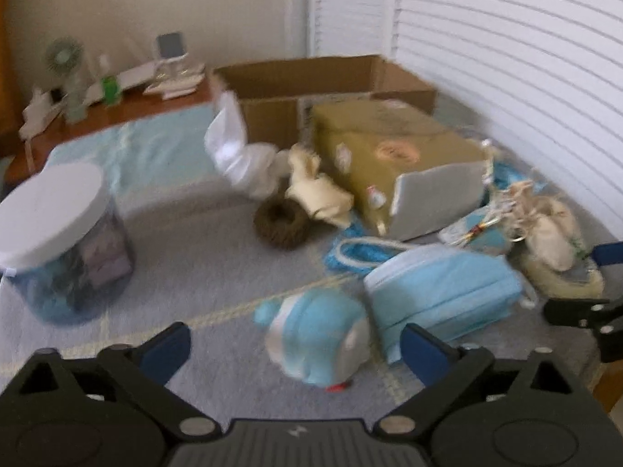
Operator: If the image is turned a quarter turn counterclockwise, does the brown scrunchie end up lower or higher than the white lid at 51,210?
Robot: higher
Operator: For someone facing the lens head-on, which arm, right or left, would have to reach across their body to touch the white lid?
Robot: left
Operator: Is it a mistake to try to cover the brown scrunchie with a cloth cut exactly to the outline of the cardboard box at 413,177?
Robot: no
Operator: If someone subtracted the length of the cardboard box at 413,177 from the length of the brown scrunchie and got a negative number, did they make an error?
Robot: no
